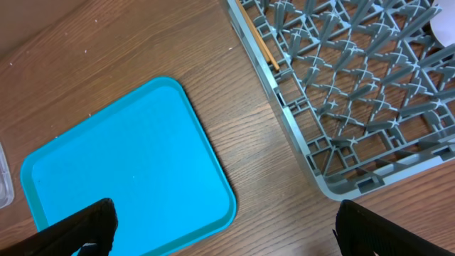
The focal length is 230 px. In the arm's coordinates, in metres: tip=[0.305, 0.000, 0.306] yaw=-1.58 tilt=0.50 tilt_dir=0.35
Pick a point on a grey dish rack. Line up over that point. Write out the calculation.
Grey dish rack: pixel (364, 114)
Going straight down, the gripper lands at: (260, 154)
Gap right in the image: about 0.165 m
Gap up in the image: about 0.069 m
Image right, in the arm's axes = (cos(yaw), sin(yaw)) = (cos(-1.58), sin(-1.58)) = (-0.009, -1.000)
Image up, in the arm's axes = (-sin(yaw), cos(yaw)) = (1.000, -0.009)
Move = gap right * image right + gap up * image up = 0.165 * (-0.009, -1.000) + 0.069 * (1.000, -0.009) = (0.068, -0.166) m
Target = tip + move = (0.305, 0.000) + (0.068, -0.166) = (0.373, -0.166) m
Distance to move = sqrt(0.068^2 + (-0.166)^2) = 0.179 m
Lined up before moving (within 0.02 m)? 0.179 >= 0.02, so no
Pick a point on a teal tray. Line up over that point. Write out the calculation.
Teal tray: pixel (135, 157)
Going straight down, the gripper lands at: (260, 154)
Gap right in the image: about -0.243 m
Gap up in the image: about -0.012 m
Image right, in the arm's axes = (cos(yaw), sin(yaw)) = (cos(-1.58), sin(-1.58)) = (-0.009, -1.000)
Image up, in the arm's axes = (-sin(yaw), cos(yaw)) = (1.000, -0.009)
Move = gap right * image right + gap up * image up = -0.243 * (-0.009, -1.000) + (-0.012) * (1.000, -0.009) = (-0.010, 0.243) m
Target = tip + move = (0.305, 0.000) + (-0.010, 0.243) = (0.295, 0.243) m
Distance to move = sqrt((-0.010)^2 + 0.243^2) = 0.243 m
Lined up before moving (within 0.02 m)? 0.243 >= 0.02, so no
